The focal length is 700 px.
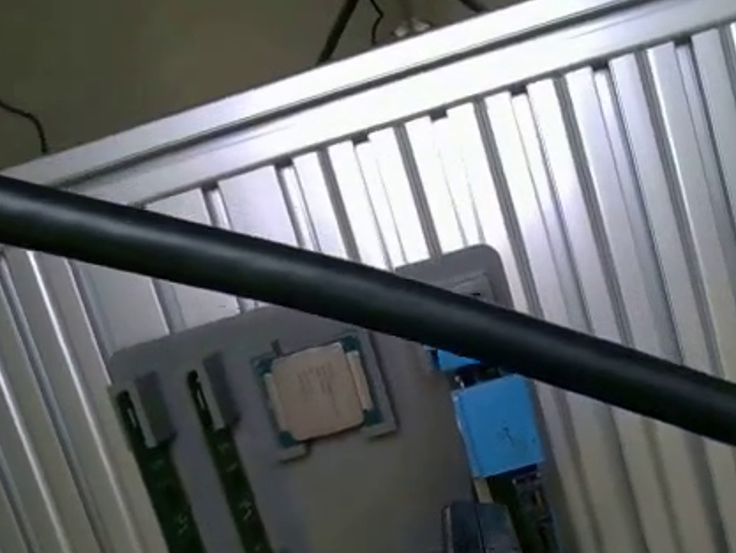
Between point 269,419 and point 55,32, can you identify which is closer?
point 269,419

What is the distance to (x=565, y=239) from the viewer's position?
33.9cm

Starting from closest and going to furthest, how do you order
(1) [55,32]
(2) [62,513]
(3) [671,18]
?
(3) [671,18] < (2) [62,513] < (1) [55,32]

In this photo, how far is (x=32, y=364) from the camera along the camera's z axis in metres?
0.378

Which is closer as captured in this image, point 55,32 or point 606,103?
point 606,103

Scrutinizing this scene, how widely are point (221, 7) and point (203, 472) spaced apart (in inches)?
40.57

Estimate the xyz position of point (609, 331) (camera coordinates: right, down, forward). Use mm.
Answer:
(120, 27, 336)

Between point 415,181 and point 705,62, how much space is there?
0.489ft

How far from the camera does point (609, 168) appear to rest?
336mm

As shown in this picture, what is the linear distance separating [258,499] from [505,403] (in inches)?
8.33

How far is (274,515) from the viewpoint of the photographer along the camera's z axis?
0.355 meters

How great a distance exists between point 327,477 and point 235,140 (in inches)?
6.93

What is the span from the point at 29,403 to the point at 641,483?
1.067ft

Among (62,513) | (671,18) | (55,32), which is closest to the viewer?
(671,18)

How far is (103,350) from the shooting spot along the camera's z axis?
372 millimetres

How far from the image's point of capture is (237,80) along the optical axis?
3.985ft

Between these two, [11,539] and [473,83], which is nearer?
[473,83]

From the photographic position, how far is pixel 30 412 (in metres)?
0.379

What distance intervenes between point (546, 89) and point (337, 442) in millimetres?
202

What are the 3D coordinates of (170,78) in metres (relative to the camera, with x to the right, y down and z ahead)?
(-0.330, -0.329, 1.229)

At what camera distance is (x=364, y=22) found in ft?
3.354

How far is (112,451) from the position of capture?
14.77 inches

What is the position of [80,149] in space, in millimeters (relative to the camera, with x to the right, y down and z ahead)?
(-144, -63, 367)
